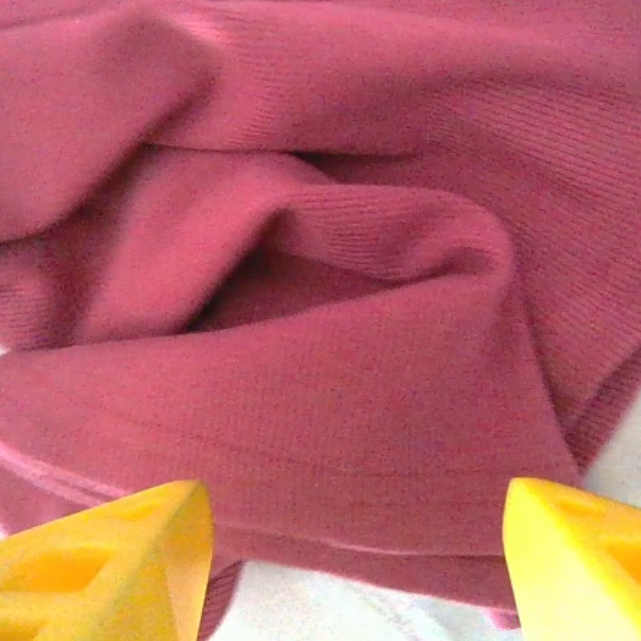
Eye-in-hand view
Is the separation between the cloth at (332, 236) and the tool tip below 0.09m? Yep
